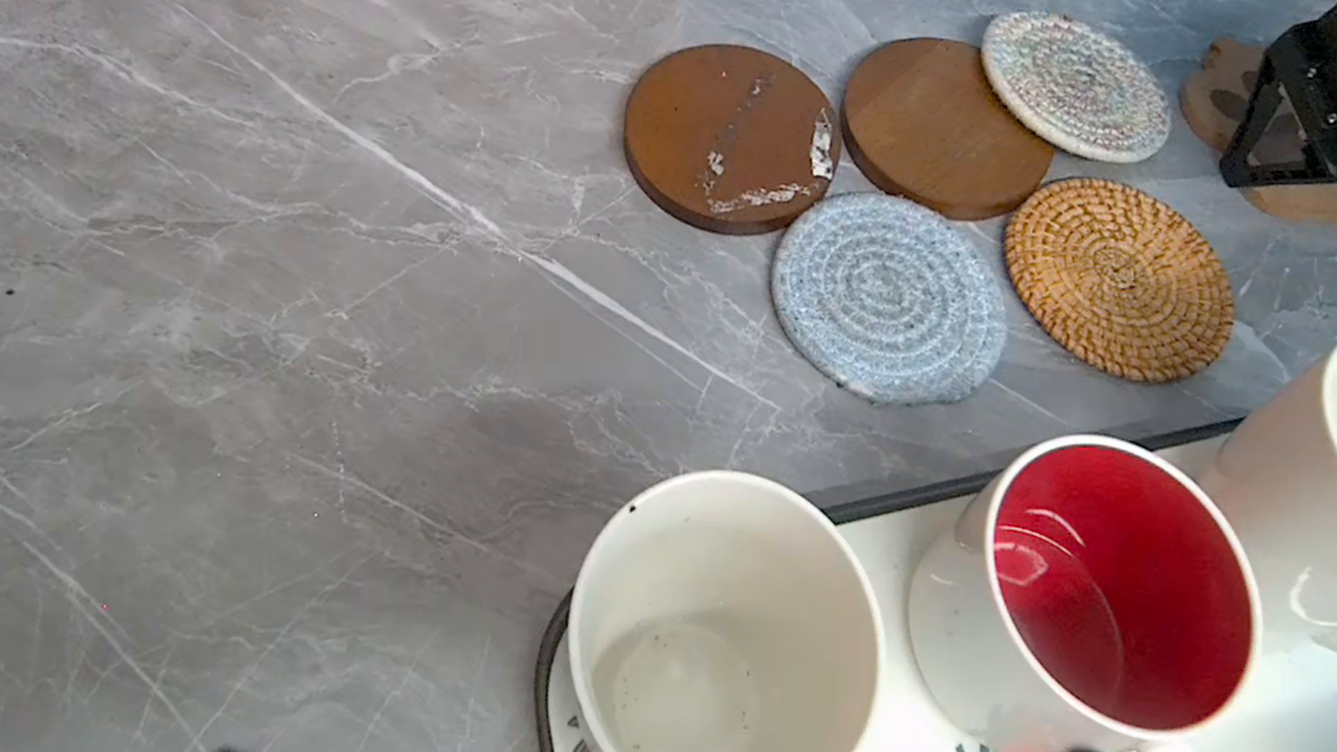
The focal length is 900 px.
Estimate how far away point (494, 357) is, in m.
0.388
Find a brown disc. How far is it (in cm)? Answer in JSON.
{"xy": [939, 126], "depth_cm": 46.4}
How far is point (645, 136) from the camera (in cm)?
44.3
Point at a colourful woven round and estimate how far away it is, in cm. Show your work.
Position in the image: (1070, 83)
Edge pixels: (982, 41), (1167, 133)
Size in pixels = √((1167 - 982)² + (133 - 41)²) = 207 px
True size ≈ 10.8 cm
Depth = focal length · true size / size in pixels = 900 · 10.8 / 207 = 47.0 cm
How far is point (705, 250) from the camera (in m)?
0.426
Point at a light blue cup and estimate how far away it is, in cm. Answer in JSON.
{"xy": [725, 660], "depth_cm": 32.1}
